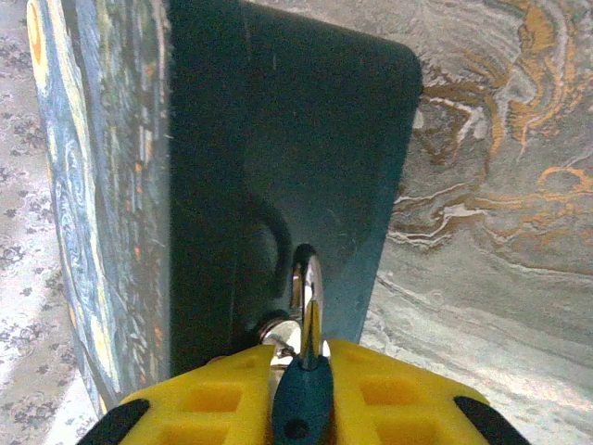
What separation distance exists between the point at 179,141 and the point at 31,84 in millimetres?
624

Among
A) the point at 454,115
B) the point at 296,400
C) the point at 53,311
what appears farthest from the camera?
the point at 53,311

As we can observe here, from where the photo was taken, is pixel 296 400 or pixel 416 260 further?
pixel 416 260

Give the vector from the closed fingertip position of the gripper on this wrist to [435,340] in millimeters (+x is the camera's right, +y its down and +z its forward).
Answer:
(41, 1, 18)

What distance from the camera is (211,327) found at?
0.076 meters

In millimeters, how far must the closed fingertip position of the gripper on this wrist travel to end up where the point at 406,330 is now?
43

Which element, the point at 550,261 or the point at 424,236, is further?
the point at 424,236

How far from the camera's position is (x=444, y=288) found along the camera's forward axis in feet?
0.347

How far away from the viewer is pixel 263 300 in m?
0.086

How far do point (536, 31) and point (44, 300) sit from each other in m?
0.634

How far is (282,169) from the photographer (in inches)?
3.05

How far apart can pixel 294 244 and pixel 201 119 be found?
0.039 meters

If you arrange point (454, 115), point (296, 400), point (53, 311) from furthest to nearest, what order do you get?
point (53, 311)
point (454, 115)
point (296, 400)

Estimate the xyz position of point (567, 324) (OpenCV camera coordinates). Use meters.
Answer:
(0.063, 0.024, 0.083)

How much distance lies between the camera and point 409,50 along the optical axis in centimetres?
9.9

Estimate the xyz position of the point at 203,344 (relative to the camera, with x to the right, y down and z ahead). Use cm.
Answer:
(-2.0, 2.6, 7.6)

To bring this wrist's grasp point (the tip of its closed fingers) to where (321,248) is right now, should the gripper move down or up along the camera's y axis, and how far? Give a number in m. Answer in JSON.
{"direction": "up", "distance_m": 0.029}

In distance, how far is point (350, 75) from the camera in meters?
0.081

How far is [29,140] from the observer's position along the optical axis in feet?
1.717

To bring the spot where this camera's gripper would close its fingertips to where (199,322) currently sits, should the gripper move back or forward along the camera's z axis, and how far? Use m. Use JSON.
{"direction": "back", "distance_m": 0.020}

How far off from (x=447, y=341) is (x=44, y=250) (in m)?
0.593

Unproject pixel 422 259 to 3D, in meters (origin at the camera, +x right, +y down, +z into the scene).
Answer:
(0.038, 0.011, 0.110)

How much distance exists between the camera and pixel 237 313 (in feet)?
0.264

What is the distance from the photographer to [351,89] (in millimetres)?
82

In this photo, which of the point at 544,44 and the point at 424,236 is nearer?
the point at 544,44

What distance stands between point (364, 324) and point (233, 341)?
0.065 m

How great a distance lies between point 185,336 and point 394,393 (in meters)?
0.043
